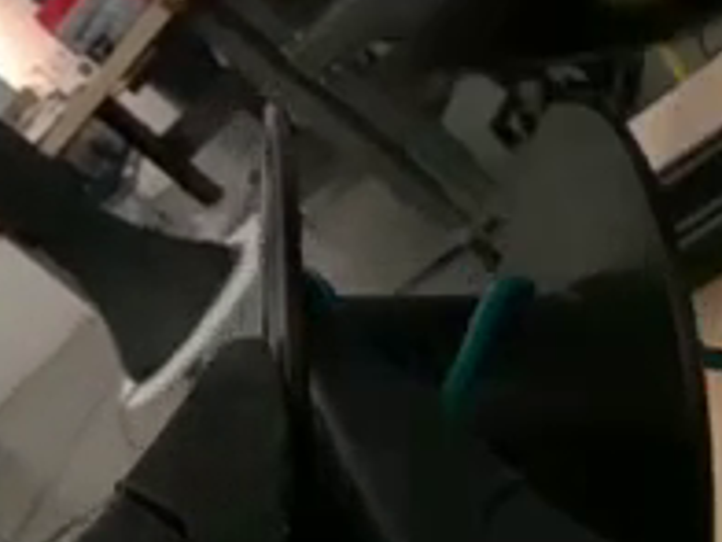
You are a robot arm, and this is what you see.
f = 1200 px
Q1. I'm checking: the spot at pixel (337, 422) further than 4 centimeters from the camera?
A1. yep

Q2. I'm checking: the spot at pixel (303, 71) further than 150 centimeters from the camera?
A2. yep

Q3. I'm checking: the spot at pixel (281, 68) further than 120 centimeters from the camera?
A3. yep

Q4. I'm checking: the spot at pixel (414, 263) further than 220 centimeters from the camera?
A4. yep

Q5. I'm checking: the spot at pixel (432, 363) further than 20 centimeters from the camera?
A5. nope

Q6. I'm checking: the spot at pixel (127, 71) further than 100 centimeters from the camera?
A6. yep

